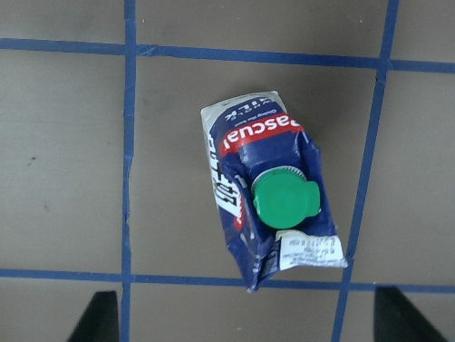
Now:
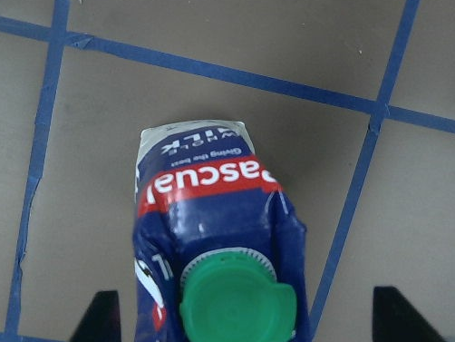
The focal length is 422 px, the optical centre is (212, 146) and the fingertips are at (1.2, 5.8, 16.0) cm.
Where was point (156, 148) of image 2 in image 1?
[220, 118]
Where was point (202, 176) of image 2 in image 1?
[255, 129]
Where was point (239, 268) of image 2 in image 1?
[284, 176]
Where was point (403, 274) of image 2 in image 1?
[421, 192]
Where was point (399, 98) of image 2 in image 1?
[398, 52]
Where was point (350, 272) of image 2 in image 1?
[377, 197]
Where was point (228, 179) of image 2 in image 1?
[271, 128]
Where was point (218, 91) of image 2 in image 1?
[254, 70]
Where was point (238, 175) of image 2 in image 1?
[276, 125]
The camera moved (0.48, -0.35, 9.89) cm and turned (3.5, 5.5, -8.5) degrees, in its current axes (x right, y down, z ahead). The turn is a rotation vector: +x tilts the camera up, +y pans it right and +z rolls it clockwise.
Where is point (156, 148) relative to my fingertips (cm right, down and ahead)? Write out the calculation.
In image 1: (220, 118)
Lens distortion: small
With the camera's turn undone = (220, 118) rotated by (-3.5, -5.5, 8.5) degrees = (182, 142)
Parallax in x = 182 − 156 = 26 px
Pixels from centre = 182 − 212 = -30 px
Depth = (focal length × move right − pixels from centre × move ahead) / parallax = (422 × 0.48 − (-30) × 9.89) / 26 = (202.56 − (-296.7)) / 26 = 499.26 / 26 = 19.2 cm
Right of the camera = (x − centre x) × depth / focal length = (156 − 212) × 19.2 / 422 = -2.5 cm
Down from the camera = (y − centre y) × depth / focal length = (148 − 146) × 19.2 / 422 = 0.1 cm
Offset = (right, down, depth) − fingertips = (-2.5, 0.1, 19.2) − (1.2, 5.8, 16.0) = (-3.7, -5.7, 3.2) cm
Would closing now pinch that exact spot? no
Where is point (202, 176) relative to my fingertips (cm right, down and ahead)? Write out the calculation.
In image 1: (255, 129)
Lens distortion: small
With the camera's turn undone = (255, 129) rotated by (-3.5, -5.5, 8.5) degrees = (215, 158)
Parallax in y = 158 − 176 = -18 px
Pixels from centre = 158 − 146 = 12 px
Depth = (focal length × move down − pixels from centre × move ahead) / parallax = (422 × (-0.35) − 12 × 9.89) / (-18) = (-147.7 − 118.68) / (-18) = -266.38 / (-18) = 14.8 cm
Right of the camera = (x − centre x) × depth / focal length = (202 − 212) × 14.8 / 422 = -0.4 cm
Down from the camera = (y − centre y) × depth / focal length = (176 − 146) × 14.8 / 422 = 1.1 cm
Offset = (right, down, depth) − fingertips = (-0.4, 1.1, 14.8) − (1.2, 5.8, 16.0) = (-1.6, -4.7, -1.2) cm
Would closing now pinch that exact spot? no
